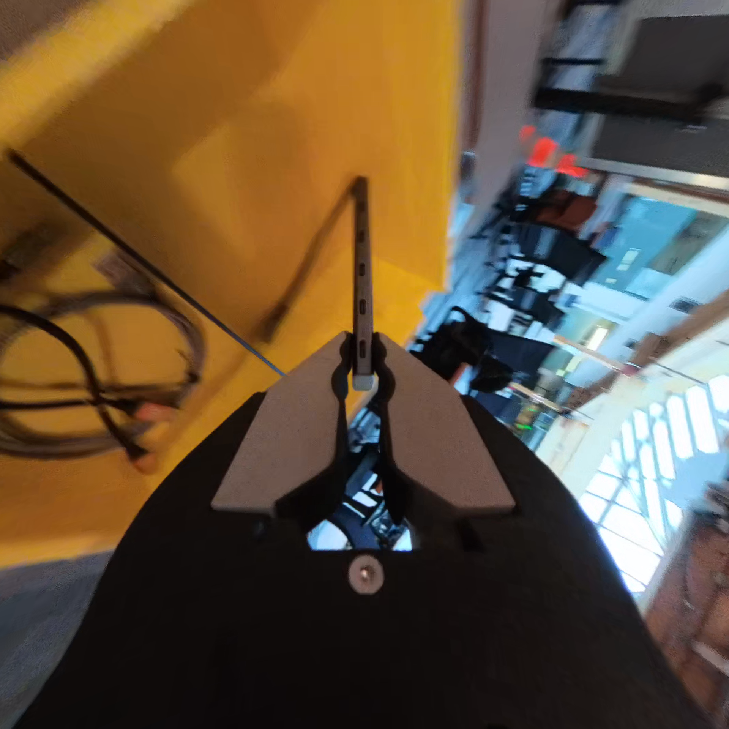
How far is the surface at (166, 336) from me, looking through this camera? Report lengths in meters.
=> 0.197
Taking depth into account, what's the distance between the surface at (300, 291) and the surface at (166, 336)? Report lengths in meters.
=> 0.112
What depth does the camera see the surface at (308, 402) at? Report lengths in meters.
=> 0.091
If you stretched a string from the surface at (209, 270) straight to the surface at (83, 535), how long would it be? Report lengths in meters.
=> 0.167
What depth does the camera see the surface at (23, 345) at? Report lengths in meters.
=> 0.144
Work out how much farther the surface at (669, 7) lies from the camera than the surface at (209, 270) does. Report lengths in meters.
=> 0.212
